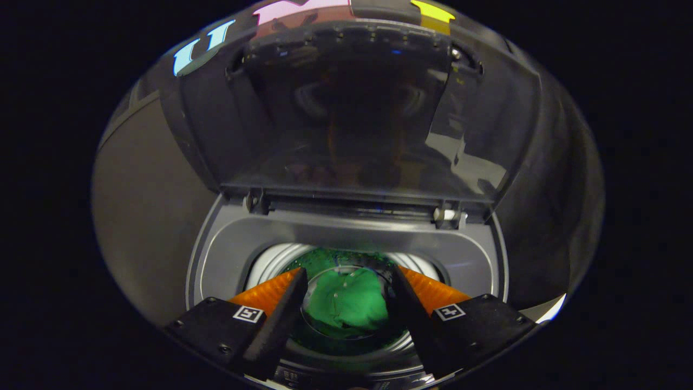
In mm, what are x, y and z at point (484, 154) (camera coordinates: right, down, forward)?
(120, -50, 120)

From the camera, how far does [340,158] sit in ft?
0.50

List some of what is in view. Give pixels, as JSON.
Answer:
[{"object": "dark see-through lid", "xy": [352, 114]}, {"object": "control strip", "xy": [347, 376]}, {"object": "top-loading washing machine", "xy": [347, 240]}, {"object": "drum", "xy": [270, 260]}]

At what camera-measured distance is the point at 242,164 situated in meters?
0.17

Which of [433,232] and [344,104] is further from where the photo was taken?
[433,232]

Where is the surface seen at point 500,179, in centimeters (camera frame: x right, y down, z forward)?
(15.8, -2.7, 13.6)

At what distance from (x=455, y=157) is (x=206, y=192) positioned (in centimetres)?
32.9

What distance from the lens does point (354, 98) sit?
10.5 centimetres

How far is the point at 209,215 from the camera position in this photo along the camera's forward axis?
0.20 m

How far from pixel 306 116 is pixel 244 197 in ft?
0.54

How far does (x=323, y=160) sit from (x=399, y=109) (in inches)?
3.31

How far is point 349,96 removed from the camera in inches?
4.10

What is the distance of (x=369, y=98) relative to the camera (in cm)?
10.4

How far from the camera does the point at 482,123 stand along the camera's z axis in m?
0.10

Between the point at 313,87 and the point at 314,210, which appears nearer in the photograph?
the point at 313,87

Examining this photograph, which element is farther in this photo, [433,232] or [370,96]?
[433,232]

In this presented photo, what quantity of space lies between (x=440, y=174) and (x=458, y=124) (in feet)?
0.19

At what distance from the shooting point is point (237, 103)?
10.9cm
